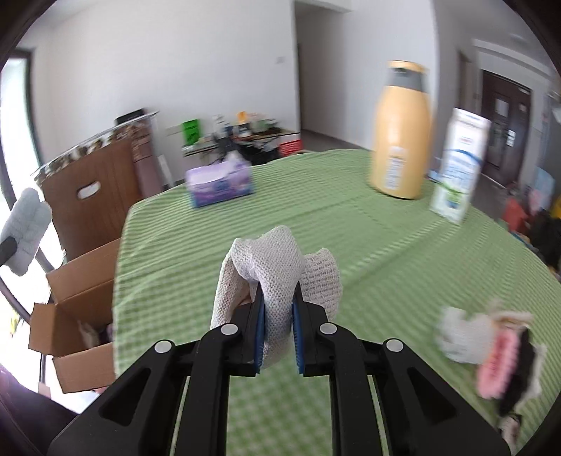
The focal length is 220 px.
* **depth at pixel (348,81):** 2660 mm
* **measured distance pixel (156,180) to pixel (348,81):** 3060 mm
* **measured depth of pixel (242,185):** 449 mm
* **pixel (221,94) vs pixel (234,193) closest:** pixel (234,193)
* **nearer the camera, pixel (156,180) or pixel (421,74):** pixel (421,74)
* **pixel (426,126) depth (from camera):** 337 mm
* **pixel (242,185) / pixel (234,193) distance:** 25 mm
